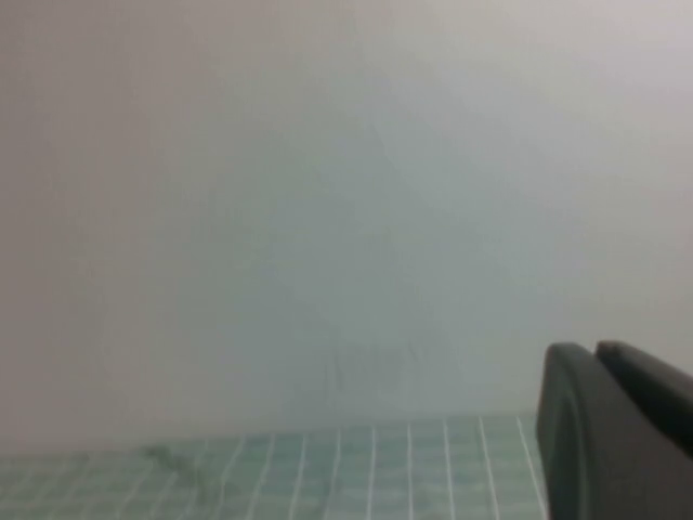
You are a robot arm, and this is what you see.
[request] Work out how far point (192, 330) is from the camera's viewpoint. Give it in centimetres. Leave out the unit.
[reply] 89.5
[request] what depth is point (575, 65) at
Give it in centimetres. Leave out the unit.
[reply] 71.5
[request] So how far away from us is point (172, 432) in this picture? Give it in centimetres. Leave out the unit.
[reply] 96.8
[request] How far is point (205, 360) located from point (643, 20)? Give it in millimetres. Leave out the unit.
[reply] 674
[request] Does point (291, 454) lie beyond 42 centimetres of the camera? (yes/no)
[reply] yes
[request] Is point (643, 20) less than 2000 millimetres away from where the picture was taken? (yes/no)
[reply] yes
